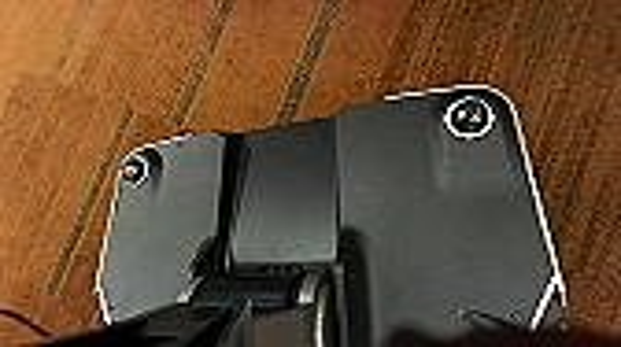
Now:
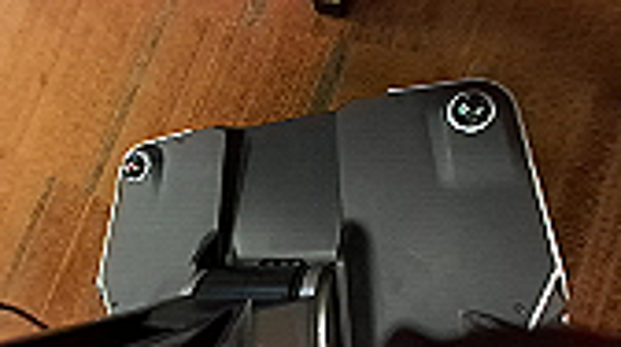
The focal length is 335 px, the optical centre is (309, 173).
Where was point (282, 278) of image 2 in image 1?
moved
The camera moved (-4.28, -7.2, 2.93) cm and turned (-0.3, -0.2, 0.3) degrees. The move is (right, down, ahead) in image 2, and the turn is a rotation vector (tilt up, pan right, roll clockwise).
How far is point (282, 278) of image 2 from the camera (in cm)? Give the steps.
Same point in image 1: it moved, so can't triangulate
Depth by eye ≈ 37.6 cm
